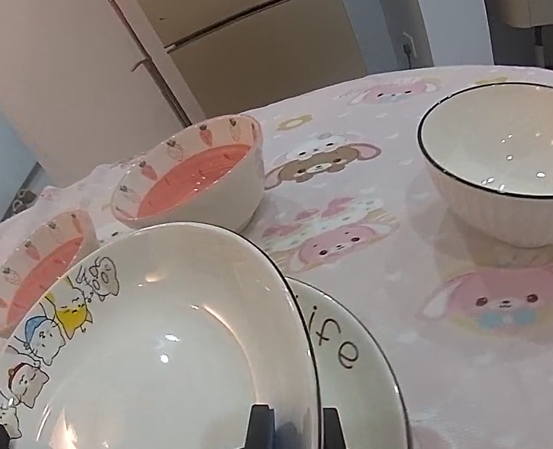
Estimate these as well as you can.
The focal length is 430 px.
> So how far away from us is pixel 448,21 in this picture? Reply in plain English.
The distance from the camera to pixel 448,21 is 122.0 centimetres.
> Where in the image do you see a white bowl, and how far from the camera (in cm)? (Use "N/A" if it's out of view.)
525,167, 22.8 centimetres
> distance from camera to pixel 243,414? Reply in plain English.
From the lens, pixel 243,414 is about 14.2 centimetres away.
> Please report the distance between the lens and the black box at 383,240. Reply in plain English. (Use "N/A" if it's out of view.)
N/A
